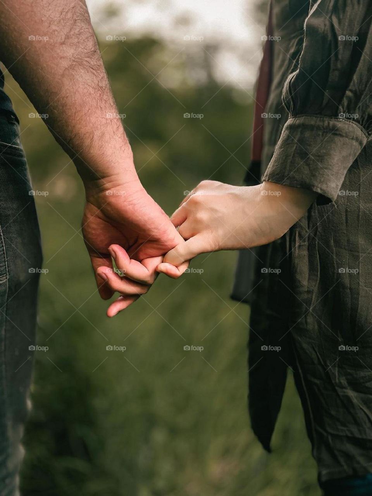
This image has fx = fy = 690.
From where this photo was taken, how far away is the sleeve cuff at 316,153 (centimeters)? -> 76.3 cm.
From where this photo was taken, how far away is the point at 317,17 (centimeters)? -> 74.0 cm.
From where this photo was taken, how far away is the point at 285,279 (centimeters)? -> 84.2 cm.
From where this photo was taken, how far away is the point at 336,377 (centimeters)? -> 82.5 cm.
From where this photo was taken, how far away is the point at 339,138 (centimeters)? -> 75.9 cm.
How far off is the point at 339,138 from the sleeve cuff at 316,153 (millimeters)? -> Close to 30 mm.
